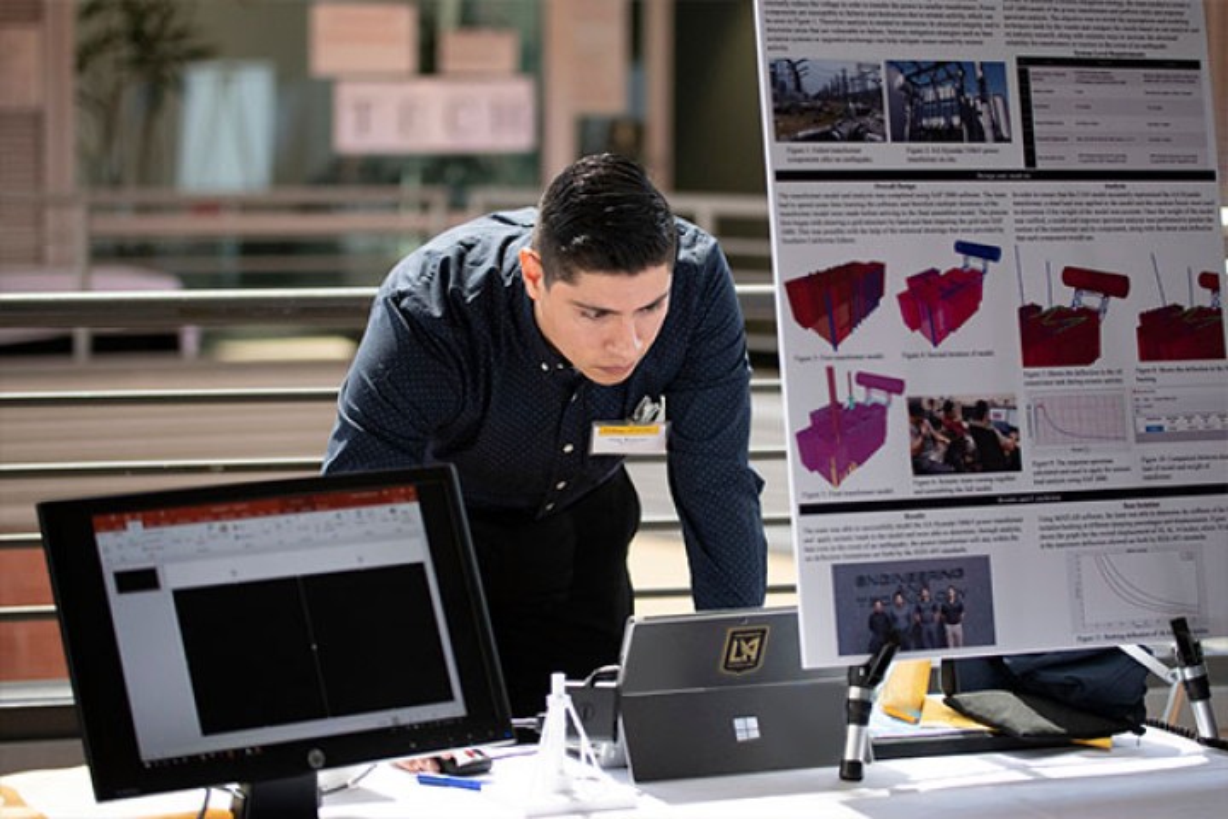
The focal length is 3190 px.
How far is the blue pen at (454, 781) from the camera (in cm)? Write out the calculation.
Opposite edges: (417, 778), (483, 785)
Actual size parallel to the image plane ≈ 8.0 cm
Size in pixels = √((483 - 417)² + (785 - 778)²) = 66 px
Distance = focal length · actual size / size in pixels = 3190 · 8.0 / 66 = 386.7 cm
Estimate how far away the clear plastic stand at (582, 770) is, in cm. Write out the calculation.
Opposite edges: (559, 672), (559, 815)
Actual size parallel to the image plane ≈ 16.7 cm
Size in pixels = 815 - 672 = 143 px
Distance = focal length · actual size / size in pixels = 3190 · 16.7 / 143 = 372.5 cm
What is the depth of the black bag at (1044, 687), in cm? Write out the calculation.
Opposite edges: (943, 702), (1147, 688)
Actual size parallel to the image plane ≈ 27.4 cm
Size in pixels = √((1147 - 943)² + (702 - 688)²) = 204 px
Distance = focal length · actual size / size in pixels = 3190 · 27.4 / 204 = 428.5 cm
